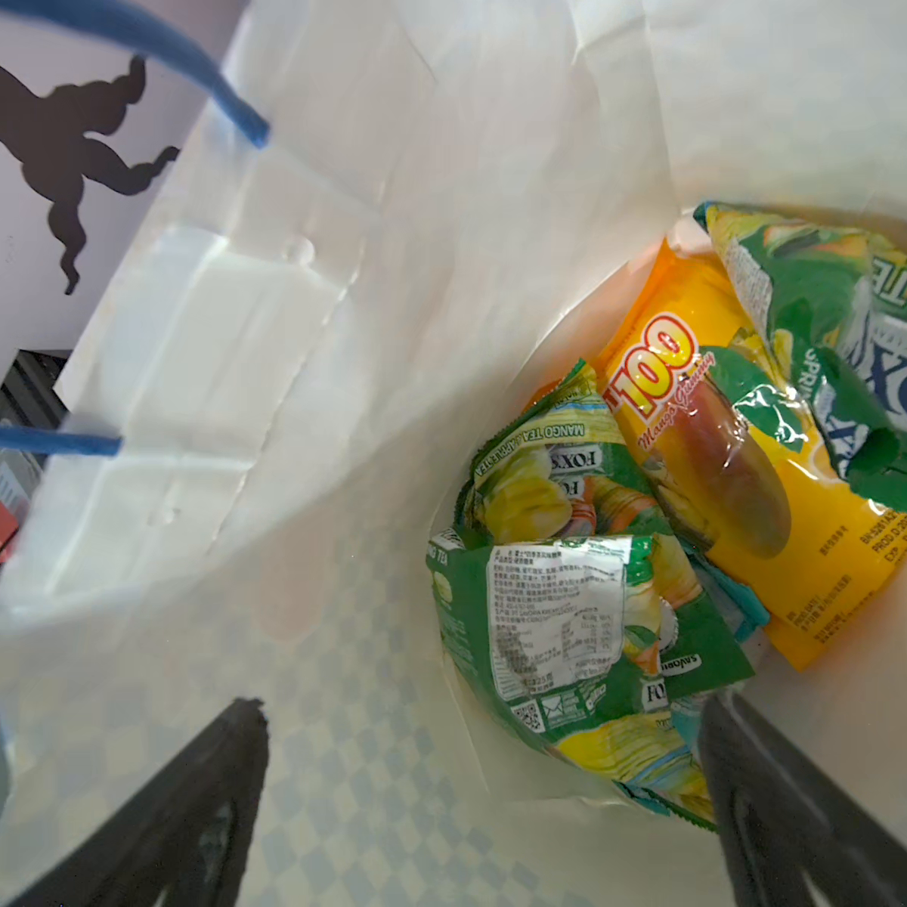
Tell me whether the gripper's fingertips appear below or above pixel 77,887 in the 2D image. The gripper's fingertips appear above pixel 77,887 in the 2D image.
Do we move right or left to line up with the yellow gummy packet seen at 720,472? Right!
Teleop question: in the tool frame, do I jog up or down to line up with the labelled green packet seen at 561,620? You'd move down.
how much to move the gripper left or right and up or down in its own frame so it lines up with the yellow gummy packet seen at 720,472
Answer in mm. Go 117 mm to the right and 41 mm down.
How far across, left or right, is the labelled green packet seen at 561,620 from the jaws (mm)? 31 mm to the right, more or less.
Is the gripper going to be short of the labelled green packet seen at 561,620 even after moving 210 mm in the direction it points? No.
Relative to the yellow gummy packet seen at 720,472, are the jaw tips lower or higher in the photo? The jaw tips are lower in the photo.
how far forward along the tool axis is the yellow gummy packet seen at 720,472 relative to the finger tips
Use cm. Around 15.9 cm to go.
